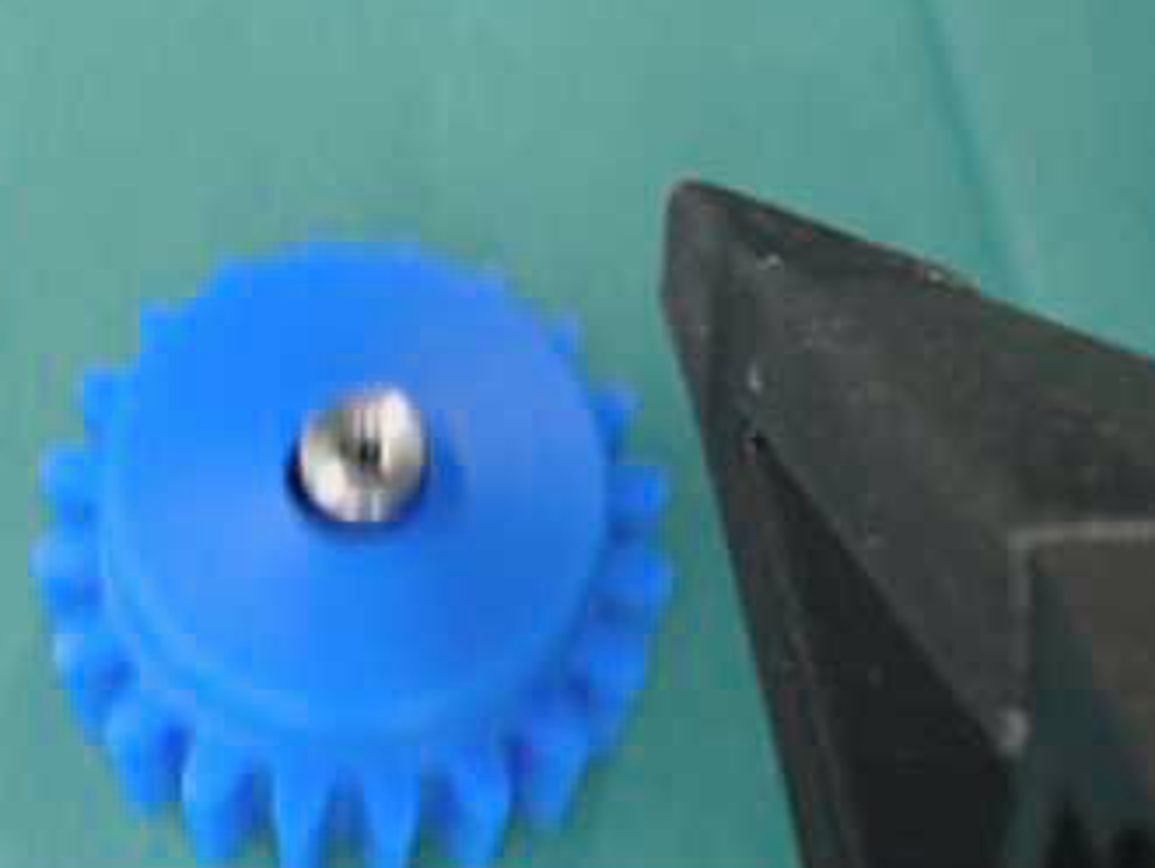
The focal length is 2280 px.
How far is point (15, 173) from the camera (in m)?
0.281
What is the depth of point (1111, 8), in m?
0.294
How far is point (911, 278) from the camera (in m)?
0.130
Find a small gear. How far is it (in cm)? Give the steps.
Pixel: (351, 568)
Endpoints: (202, 854), (489, 281)
Apparent span = sqrt((489 - 202)^2 + (854 - 281)^2) = 641 px
Physical span: about 6.5 cm
Depth = focal length * physical span / apparent span = 2280 * 6.5 / 641 = 23.1 cm
